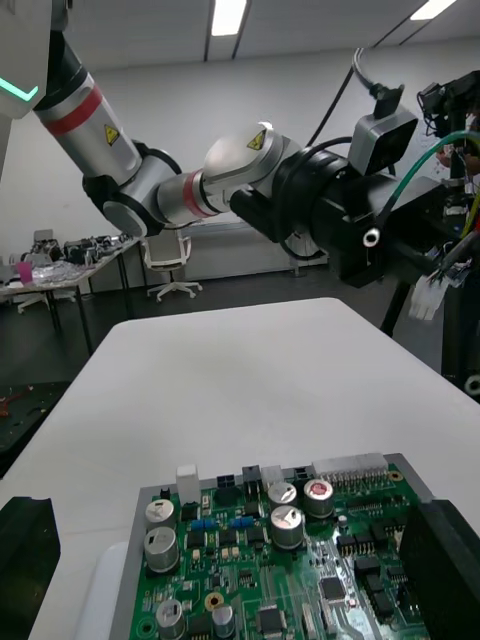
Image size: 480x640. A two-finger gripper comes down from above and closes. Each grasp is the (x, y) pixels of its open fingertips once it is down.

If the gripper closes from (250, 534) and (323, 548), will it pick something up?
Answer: Yes

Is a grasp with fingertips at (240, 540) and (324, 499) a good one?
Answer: No

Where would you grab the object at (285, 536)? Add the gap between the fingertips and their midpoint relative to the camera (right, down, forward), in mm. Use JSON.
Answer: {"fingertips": [[277, 479], [314, 570]], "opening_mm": 71, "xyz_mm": [35, 119, 236]}

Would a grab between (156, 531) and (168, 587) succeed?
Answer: No

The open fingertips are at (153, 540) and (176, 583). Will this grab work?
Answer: No

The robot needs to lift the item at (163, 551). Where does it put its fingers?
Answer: [[105, 576], [217, 538]]

